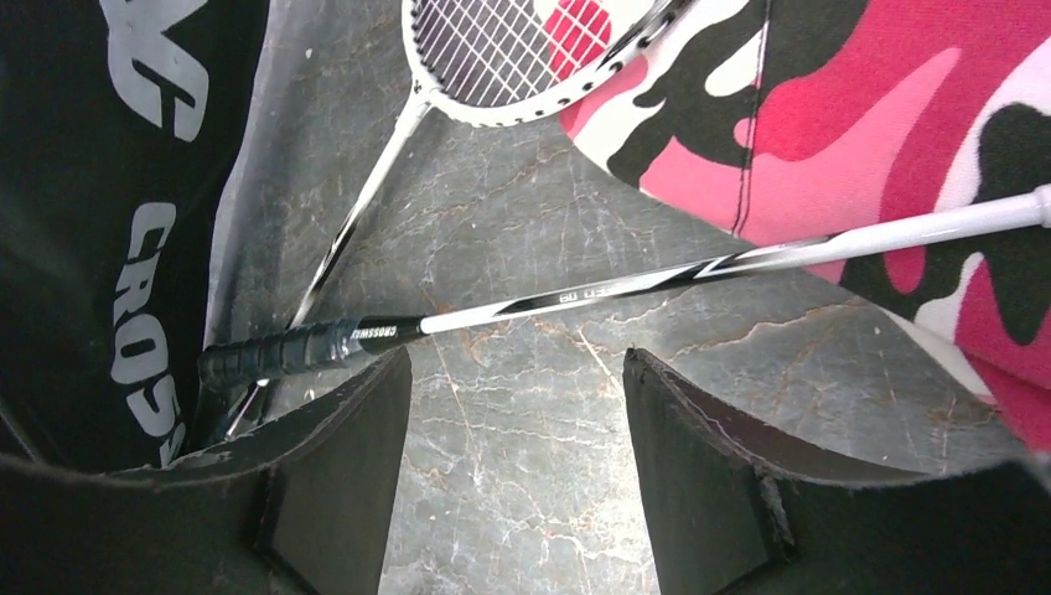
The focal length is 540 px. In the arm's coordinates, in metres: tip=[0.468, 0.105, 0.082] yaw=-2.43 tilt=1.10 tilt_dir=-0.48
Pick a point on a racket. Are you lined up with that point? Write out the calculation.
Racket: pixel (508, 56)
Spot straight below the gripper: (629, 354)
Offset right in the image ≈ -0.034 m
Offset up in the image ≈ 0.119 m
Image right, in the arm's axes = (cos(yaw), sin(yaw)) = (cos(-2.43), sin(-2.43)) = (-0.757, -0.653)
Image up, in the arm's axes = (-sin(yaw), cos(yaw)) = (0.653, -0.757)
Move = offset right · image right + offset up · image up = -0.034 · (-0.757, -0.653) + 0.119 · (0.653, -0.757) = (0.103, -0.068) m
Target = tip + move = (0.468, 0.105) + (0.103, -0.068) = (0.571, 0.037) m
Distance to move = √(0.103² + (-0.068)²) = 0.123 m
Lined up (within 0.02 m)? 0.123 ≥ 0.02, so no
